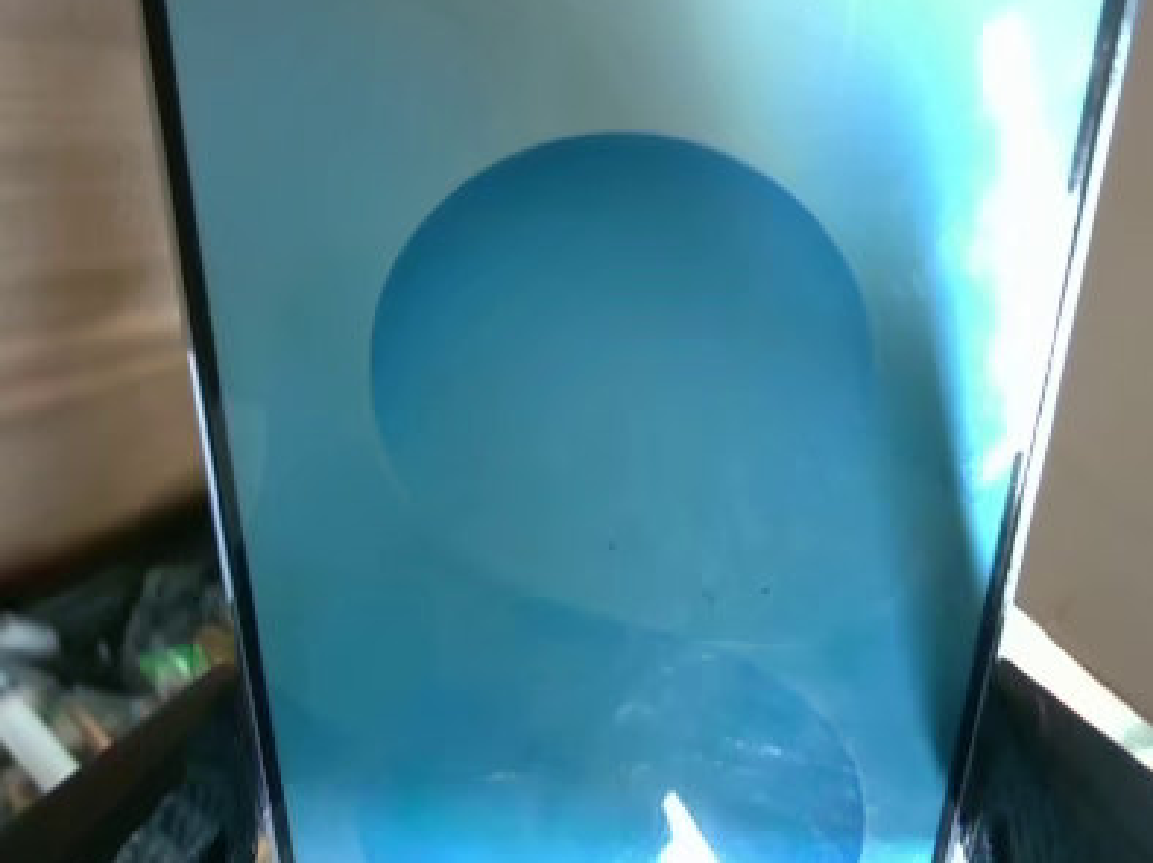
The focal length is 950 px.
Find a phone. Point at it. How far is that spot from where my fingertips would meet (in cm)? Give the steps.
Where the fingertips would meet: pixel (601, 712), depth ≈ 9.5 cm
Phone: pixel (639, 112), depth ≈ 7.2 cm
Forward = object depth - fingertip depth = 7.2 - 9.5 = -2.3 cm
Right of the fingertips ≈ 0.3 cm
Down from the fingertips ≈ -5.4 cm
Distance = sqrt(forward^2 + right^2 + down^2) = sqrt((-2.3)^2 + 0.3^2 + (-5.4)^2) = 5.9 cm
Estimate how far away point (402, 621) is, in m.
0.087
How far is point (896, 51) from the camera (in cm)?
7.1
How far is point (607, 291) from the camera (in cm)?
7.7
